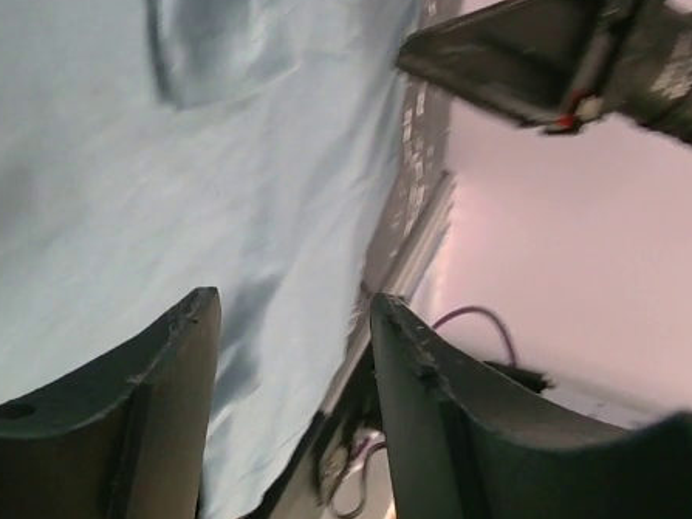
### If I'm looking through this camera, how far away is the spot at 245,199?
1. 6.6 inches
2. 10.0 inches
2.

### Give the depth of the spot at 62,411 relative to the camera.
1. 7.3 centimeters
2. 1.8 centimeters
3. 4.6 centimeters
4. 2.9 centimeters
1.

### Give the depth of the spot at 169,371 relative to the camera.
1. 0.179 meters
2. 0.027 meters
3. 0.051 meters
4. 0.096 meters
4.

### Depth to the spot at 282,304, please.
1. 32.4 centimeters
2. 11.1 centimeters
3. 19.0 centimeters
1.

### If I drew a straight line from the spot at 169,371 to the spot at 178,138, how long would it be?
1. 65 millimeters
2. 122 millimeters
2.

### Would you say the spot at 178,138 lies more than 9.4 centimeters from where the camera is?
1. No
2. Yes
2.

